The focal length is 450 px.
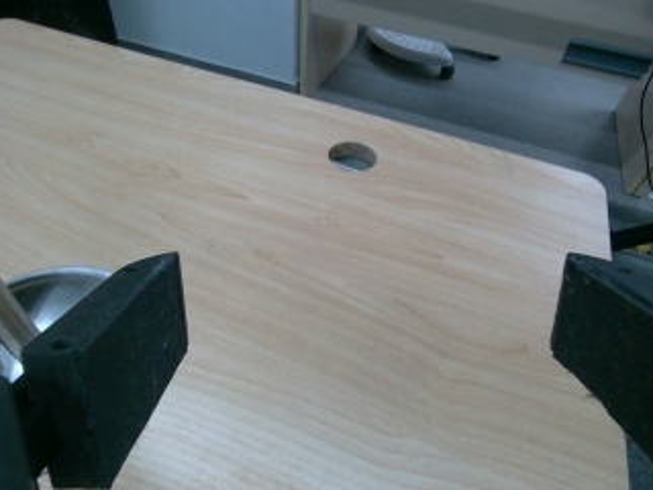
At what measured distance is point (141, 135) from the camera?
1.488 feet

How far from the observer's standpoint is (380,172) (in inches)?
17.19

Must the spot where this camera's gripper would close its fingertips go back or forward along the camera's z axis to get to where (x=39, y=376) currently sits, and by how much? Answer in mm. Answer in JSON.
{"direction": "back", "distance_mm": 52}

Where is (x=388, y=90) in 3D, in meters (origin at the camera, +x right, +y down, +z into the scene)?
(0.253, -0.625, 1.792)

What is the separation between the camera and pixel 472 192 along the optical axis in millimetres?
424

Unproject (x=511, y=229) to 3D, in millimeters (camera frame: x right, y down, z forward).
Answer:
(165, -14, 392)

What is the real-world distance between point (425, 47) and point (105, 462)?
6.508ft

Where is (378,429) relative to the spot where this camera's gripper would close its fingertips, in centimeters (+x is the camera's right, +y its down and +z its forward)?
(2.1, 10.5, 15.3)

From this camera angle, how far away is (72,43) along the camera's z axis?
581 mm

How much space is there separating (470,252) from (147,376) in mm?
329

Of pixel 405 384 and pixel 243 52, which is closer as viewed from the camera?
pixel 405 384

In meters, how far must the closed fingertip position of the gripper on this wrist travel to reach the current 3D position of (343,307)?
0.21

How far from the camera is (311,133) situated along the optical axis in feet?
1.56

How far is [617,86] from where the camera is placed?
197.9 centimetres

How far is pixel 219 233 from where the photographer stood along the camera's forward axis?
36.6cm

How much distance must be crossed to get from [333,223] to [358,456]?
0.625 ft

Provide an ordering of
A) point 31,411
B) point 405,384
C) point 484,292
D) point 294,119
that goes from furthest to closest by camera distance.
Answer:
point 294,119
point 484,292
point 405,384
point 31,411

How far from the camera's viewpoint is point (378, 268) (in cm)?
35.1

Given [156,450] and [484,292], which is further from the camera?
[484,292]

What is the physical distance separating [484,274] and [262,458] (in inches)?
8.51

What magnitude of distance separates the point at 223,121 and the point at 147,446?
1.108 ft

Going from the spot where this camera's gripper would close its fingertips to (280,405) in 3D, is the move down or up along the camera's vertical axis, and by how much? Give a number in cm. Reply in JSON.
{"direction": "down", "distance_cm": 9.2}

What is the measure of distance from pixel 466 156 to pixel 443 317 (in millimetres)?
212

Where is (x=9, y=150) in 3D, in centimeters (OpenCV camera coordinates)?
(-30.3, -9.1, 42.4)

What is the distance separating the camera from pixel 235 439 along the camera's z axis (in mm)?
257

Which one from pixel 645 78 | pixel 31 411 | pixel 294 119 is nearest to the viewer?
pixel 31 411

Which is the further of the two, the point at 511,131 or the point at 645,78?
the point at 511,131
